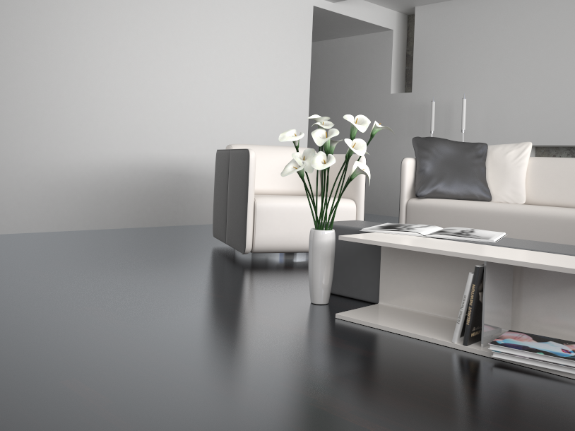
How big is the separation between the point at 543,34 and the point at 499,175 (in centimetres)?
249

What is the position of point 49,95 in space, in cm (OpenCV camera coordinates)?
(-176, -89, 461)

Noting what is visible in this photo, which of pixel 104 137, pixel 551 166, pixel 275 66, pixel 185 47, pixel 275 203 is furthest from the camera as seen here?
pixel 275 66

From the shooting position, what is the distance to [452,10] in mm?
6750

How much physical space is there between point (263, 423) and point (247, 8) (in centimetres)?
499

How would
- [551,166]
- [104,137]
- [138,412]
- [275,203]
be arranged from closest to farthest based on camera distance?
[138,412] < [275,203] < [551,166] < [104,137]

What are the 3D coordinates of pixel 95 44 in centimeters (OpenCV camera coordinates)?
(-150, -133, 480)

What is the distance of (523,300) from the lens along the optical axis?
2.19 metres

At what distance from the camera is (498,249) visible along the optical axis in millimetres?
2178

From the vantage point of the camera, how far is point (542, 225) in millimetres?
3667

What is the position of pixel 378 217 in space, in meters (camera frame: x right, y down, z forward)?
(1.06, 0.02, 7.27)

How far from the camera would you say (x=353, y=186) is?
386cm

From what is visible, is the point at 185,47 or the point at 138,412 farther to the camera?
the point at 185,47

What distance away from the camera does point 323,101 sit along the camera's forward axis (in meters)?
8.23

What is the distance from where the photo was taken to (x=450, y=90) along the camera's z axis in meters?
6.82

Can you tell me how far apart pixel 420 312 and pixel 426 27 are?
5.31 m

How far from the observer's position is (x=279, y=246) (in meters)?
3.67

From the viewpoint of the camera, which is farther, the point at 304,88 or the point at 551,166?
the point at 304,88

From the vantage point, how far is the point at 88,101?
15.8ft

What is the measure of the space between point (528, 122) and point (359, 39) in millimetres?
2554

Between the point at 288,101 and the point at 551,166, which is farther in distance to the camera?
the point at 288,101

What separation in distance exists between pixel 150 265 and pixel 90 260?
37 centimetres

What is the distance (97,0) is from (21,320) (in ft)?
10.8
